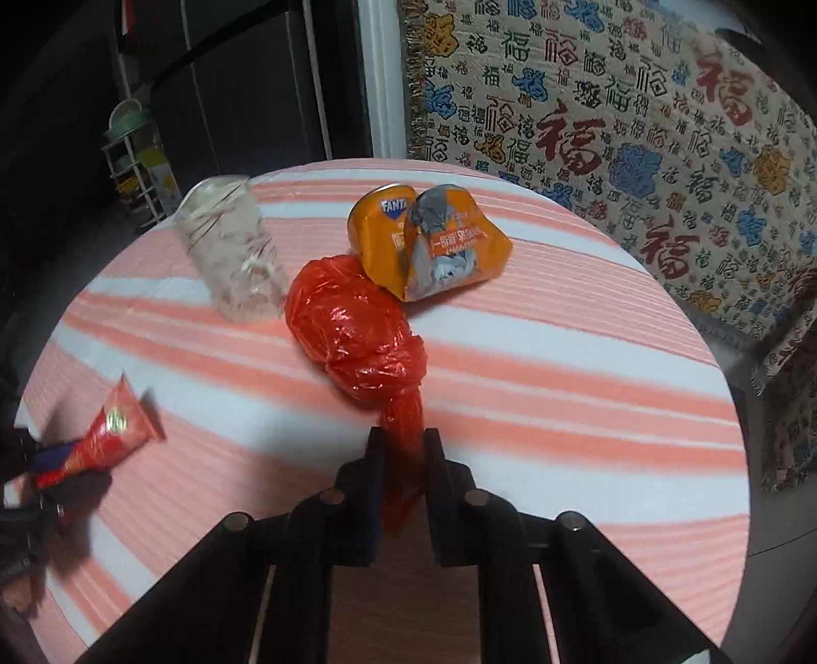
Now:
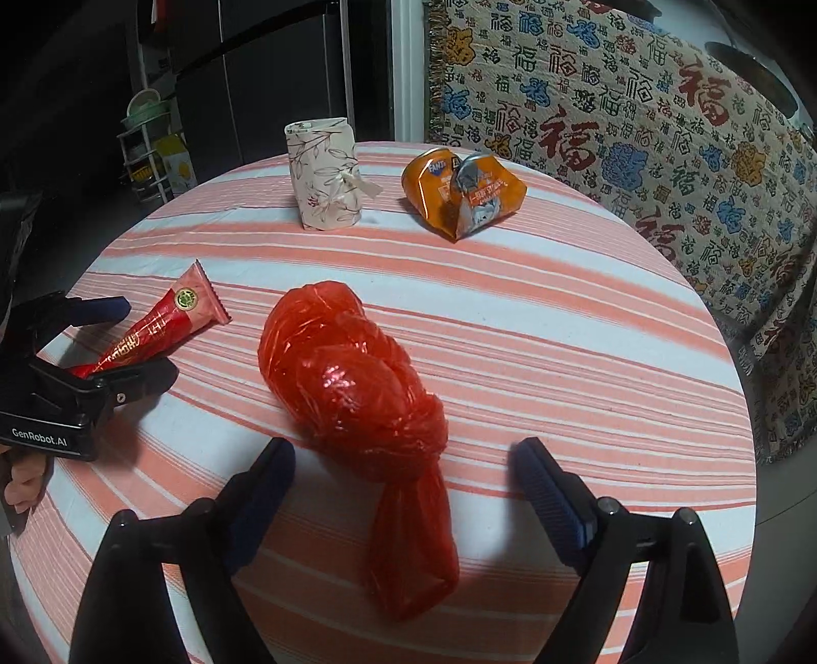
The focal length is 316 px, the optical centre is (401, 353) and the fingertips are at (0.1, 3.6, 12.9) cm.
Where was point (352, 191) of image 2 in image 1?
[268, 279]
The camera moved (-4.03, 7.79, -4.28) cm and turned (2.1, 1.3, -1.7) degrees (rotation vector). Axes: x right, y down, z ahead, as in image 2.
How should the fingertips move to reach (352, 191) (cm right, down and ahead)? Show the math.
In image 1: (268, 279)
Lens distortion: too large to triangulate
Depth by eye ≈ 20.0 cm
Right of the camera ≈ -3.4 cm
Down from the camera ≈ -11.5 cm
From the fingertips = (right, down, depth) - fingertips = (-3.4, -11.5, 20.0) - (0.1, 3.6, 12.9) = (-3.5, -15.1, 7.1) cm
Between the fingers? no
